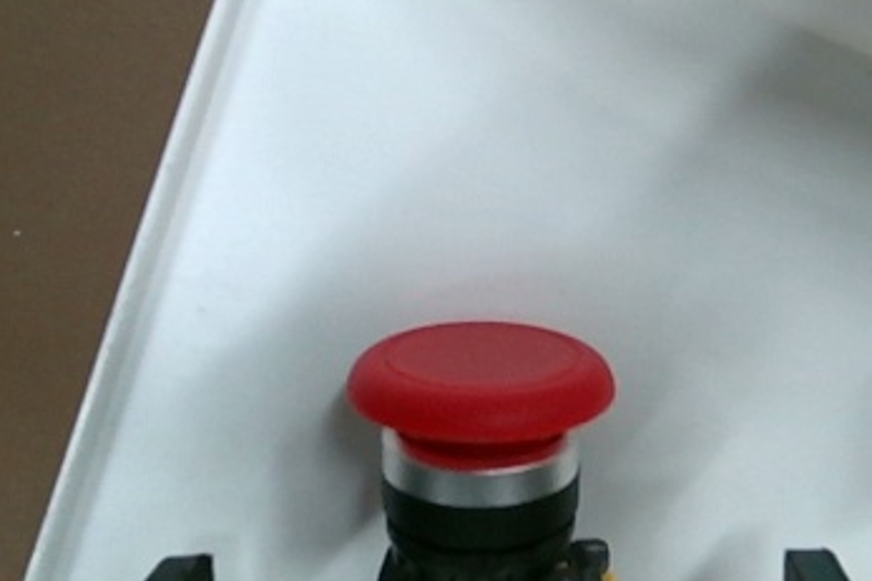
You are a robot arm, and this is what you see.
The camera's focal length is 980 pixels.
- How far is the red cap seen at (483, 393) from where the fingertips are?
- 4.4 centimetres
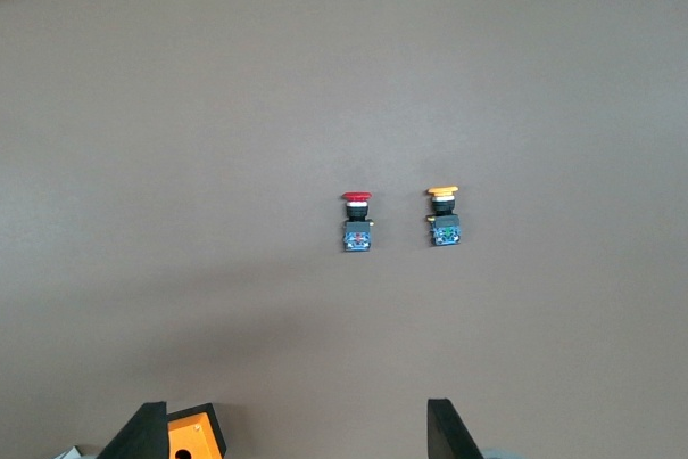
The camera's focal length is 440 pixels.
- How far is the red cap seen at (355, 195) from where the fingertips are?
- 44.0 centimetres
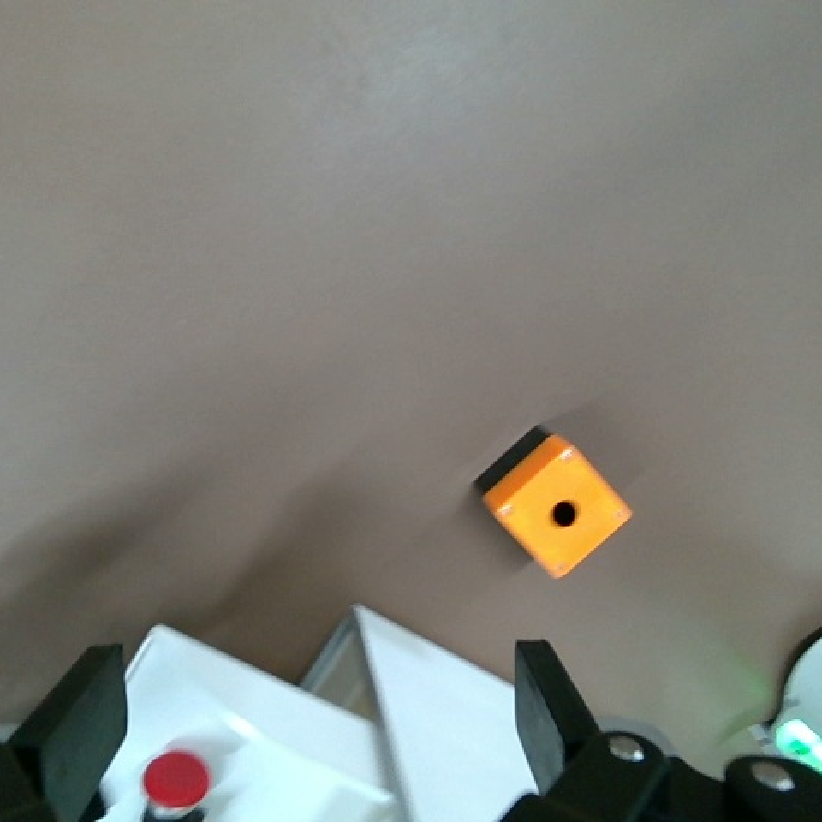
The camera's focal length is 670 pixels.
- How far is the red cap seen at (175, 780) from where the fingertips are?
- 31.0 centimetres
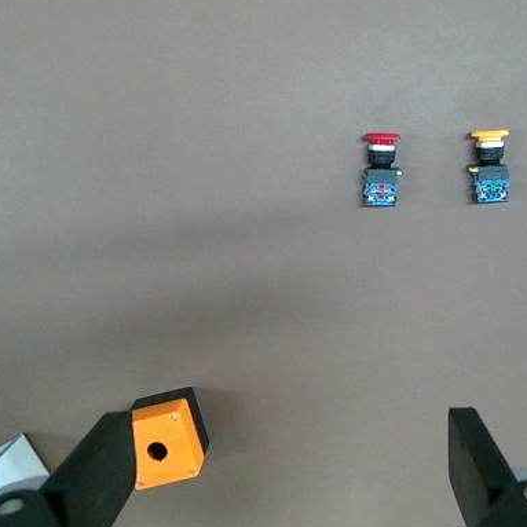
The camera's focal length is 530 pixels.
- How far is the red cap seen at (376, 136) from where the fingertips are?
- 43.1 centimetres
